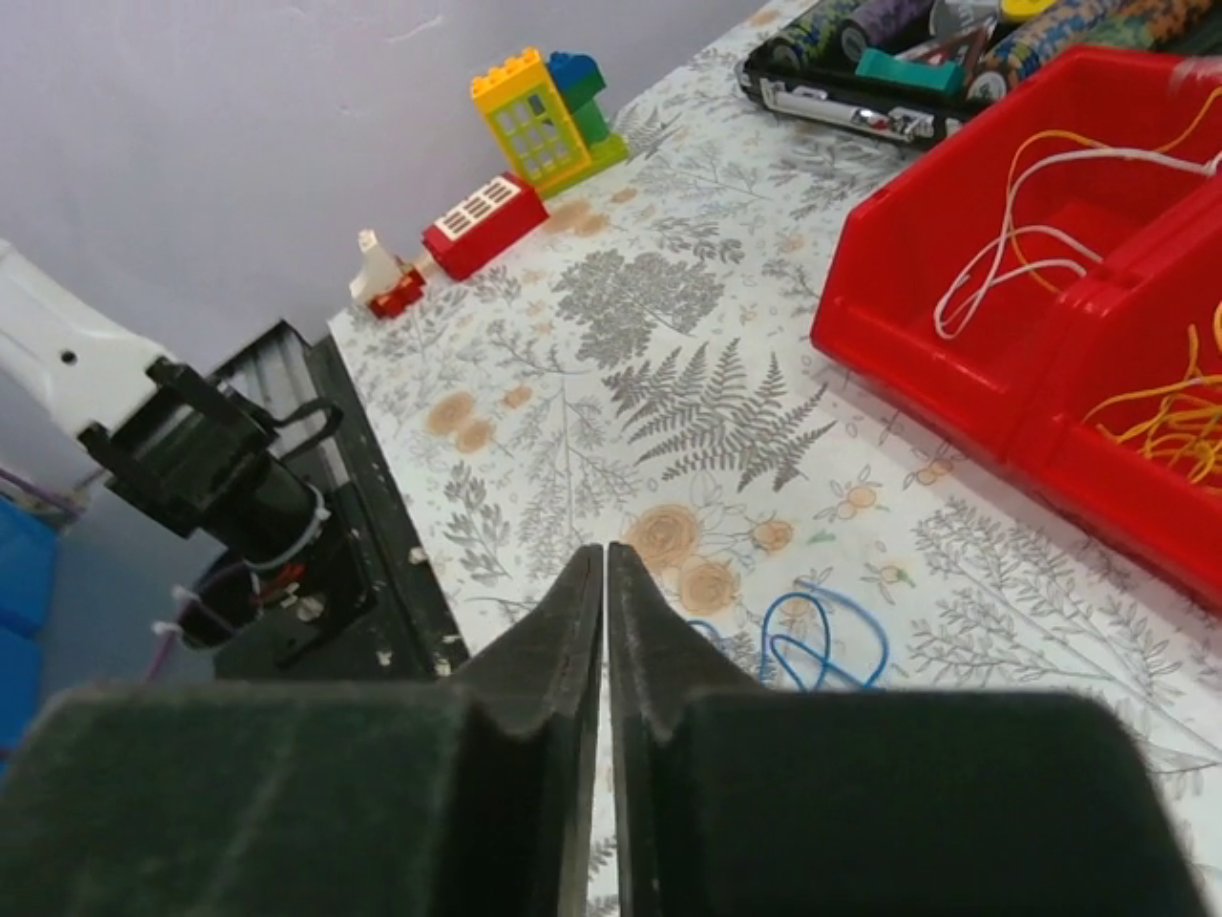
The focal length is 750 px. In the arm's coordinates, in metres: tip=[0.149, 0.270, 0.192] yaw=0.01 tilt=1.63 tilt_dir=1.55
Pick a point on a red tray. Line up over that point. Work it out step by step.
Red tray: pixel (1012, 386)
Going straight down, the gripper lands at: (811, 835)
Offset right in the picture ≈ 0.114 m
Offset up in the picture ≈ 0.130 m
Picture right, in the arm's axes = (cos(yaw), sin(yaw)) = (cos(0.01), sin(0.01)) = (1.000, 0.010)
Picture up, in the arm's axes = (-sin(yaw), cos(yaw)) = (-0.010, 1.000)
Move = offset right × picture right + offset up × picture up = 0.114 × (1.000, 0.010) + 0.130 × (-0.010, 1.000) = (0.113, 0.131) m
Target = tip + move = (0.149, 0.270) + (0.113, 0.131) = (0.262, 0.401) m
Length of the move = √(0.113² + 0.131²) = 0.173 m
Lined up before the move (within 0.02 m)? 0.173 ≥ 0.02, so no
